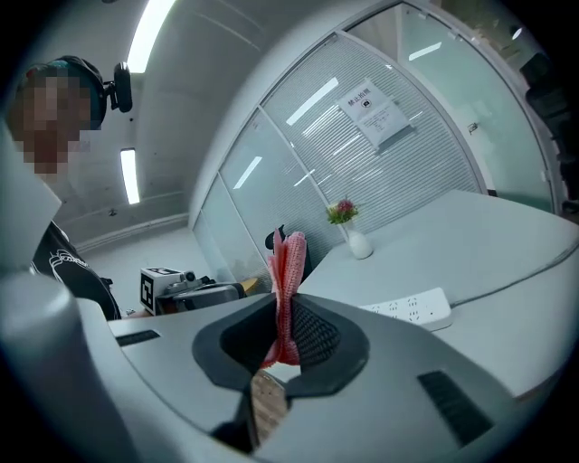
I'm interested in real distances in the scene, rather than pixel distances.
Going straight from point (x=324, y=240) to point (x=287, y=156) covers 0.9 m.
The vector from point (x=208, y=155) to point (x=201, y=155) has a length of 0.3 m.
The camera sees point (x=208, y=155) at a depth of 2.0 m.
Of point (x=178, y=134) and point (x=287, y=156), the one with the larger depth is point (x=178, y=134).
In camera coordinates, point (x=324, y=240) has a depth of 1.3 m.
Depth-wise, point (x=165, y=199) exceeds point (x=201, y=155) by 0.6 m.
